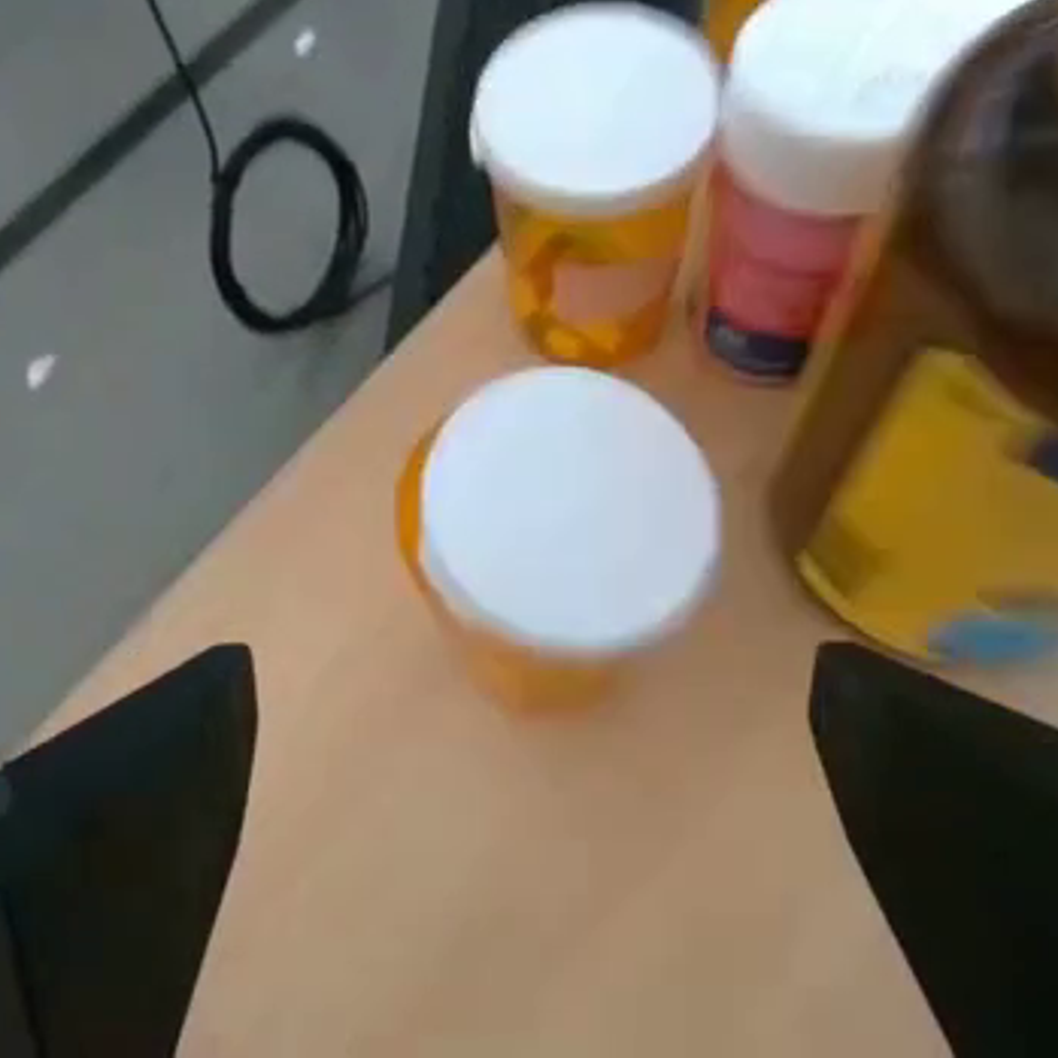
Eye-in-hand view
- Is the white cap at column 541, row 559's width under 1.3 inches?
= no
